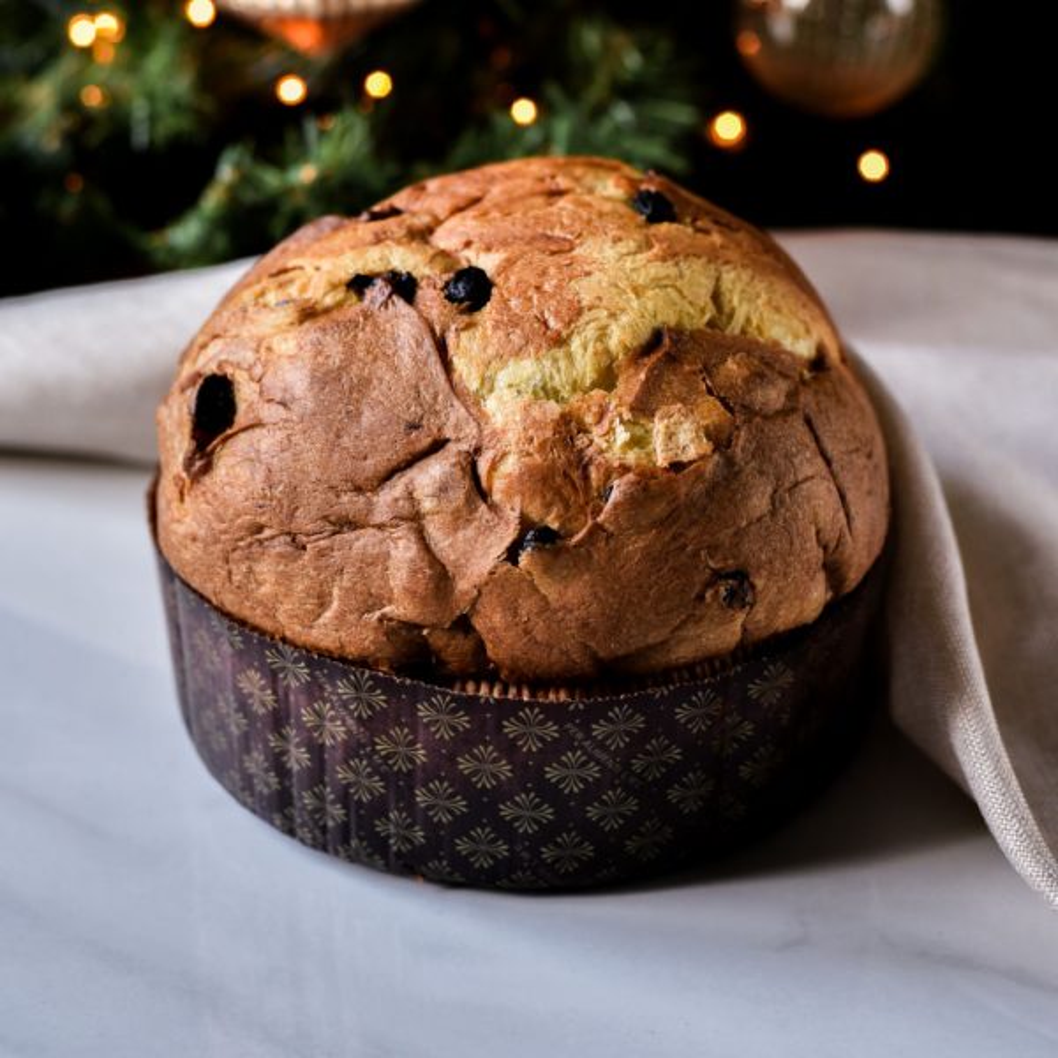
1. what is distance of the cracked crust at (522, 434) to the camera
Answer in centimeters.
57.1 centimeters
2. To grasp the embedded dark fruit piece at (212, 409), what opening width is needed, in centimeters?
1.0 centimeters
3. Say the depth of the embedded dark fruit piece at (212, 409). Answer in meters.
0.600 meters
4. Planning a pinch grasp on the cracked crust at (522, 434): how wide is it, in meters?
0.176 meters
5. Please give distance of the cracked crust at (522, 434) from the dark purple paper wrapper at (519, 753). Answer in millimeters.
78 millimeters
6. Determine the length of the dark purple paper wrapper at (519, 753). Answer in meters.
0.163 meters
